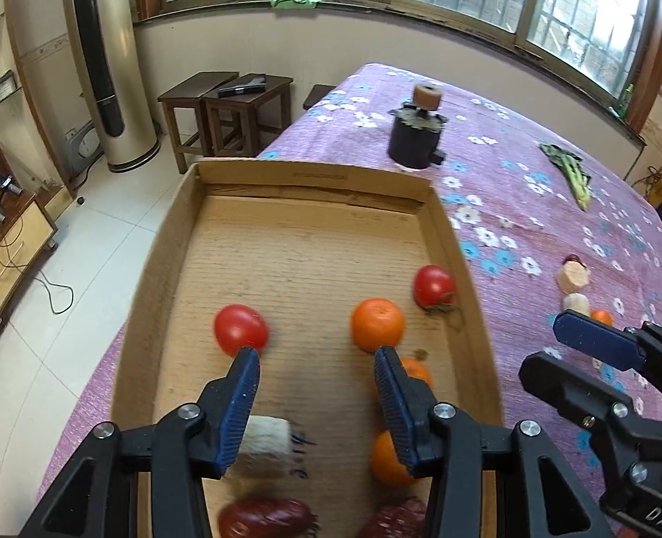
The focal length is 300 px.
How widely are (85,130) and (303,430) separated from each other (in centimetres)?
210.1

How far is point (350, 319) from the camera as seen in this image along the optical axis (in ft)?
0.641

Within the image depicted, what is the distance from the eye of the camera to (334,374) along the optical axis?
172 millimetres

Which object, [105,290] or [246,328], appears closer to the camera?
[246,328]

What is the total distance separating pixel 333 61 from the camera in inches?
43.76

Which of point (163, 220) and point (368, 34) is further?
point (368, 34)

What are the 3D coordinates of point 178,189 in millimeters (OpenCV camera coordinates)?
(-109, -58, 191)

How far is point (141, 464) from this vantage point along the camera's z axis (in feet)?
0.189

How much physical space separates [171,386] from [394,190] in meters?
0.224

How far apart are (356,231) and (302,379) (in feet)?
0.418

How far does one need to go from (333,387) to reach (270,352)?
0.043 meters

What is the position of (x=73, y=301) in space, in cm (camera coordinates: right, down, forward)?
(-109.5, 13.4, 93.4)

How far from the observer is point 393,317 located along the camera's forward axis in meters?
0.174

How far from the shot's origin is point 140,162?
4.838ft

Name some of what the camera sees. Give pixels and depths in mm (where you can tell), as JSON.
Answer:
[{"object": "pale cylinder", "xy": [266, 439], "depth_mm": 116}, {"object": "green leafy vegetable", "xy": [572, 178]}, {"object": "shallow cardboard tray", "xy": [312, 180], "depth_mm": 240}]

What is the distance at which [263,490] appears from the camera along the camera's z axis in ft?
0.413

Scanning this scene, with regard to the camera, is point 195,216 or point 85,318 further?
point 85,318

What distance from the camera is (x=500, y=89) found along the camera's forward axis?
0.953 metres
